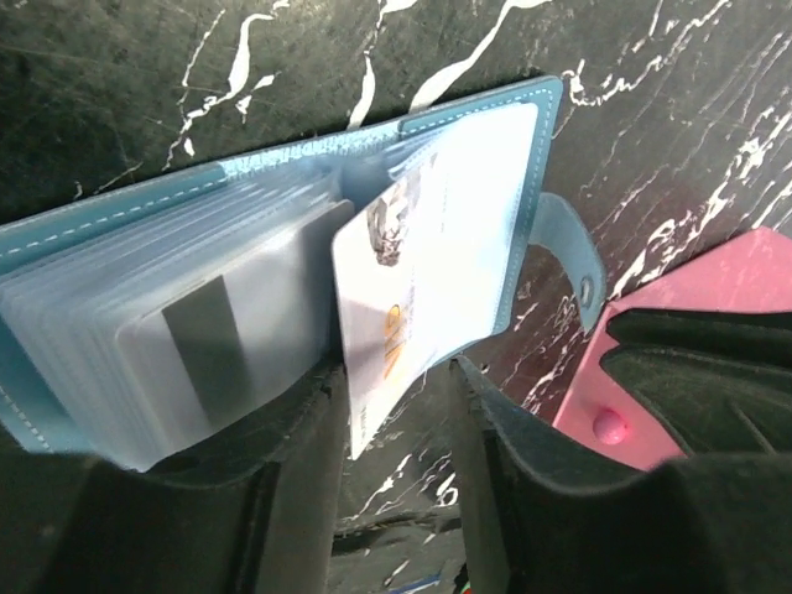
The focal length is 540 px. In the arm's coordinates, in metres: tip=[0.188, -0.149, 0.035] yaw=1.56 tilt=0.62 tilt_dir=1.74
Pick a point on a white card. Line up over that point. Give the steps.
White card: at (420, 272)
Spot straight below the gripper: (383, 353)
Error right in the image: about 0.018 m
Error up in the image: about 0.016 m
Image right, in the arm's axes = (cos(yaw), sin(yaw)) = (cos(1.56), sin(1.56)) = (0.011, 1.000)
Image up, in the arm's axes = (-sin(yaw), cos(yaw)) = (-1.000, 0.011)
Move = error right * image right + error up * image up = 0.018 * (0.011, 1.000) + 0.016 * (-1.000, 0.011) = (-0.016, 0.018) m
Goal = tip + move = (0.188, -0.149) + (-0.016, 0.018) = (0.172, -0.131) m
Distance to move = sqrt((-0.016)^2 + 0.018^2) = 0.024 m
Lined up before moving (within 0.02 m)? 0.024 >= 0.02, so no
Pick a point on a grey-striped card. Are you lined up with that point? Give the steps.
Grey-striped card: at (203, 353)
Spot straight below the gripper: (383, 353)
Error right in the image: about -0.045 m
Error up in the image: about 0.034 m
Image right, in the arm's axes = (cos(yaw), sin(yaw)) = (cos(1.56), sin(1.56)) = (0.011, 1.000)
Image up, in the arm's axes = (-sin(yaw), cos(yaw)) = (-1.000, 0.011)
Move = error right * image right + error up * image up = -0.045 * (0.011, 1.000) + 0.034 * (-1.000, 0.011) = (-0.034, -0.045) m
Goal = tip + move = (0.188, -0.149) + (-0.034, -0.045) = (0.154, -0.194) m
Distance to move = sqrt((-0.034)^2 + (-0.045)^2) = 0.056 m
Lined up (within 0.02 m)? 0.056 >= 0.02, so no
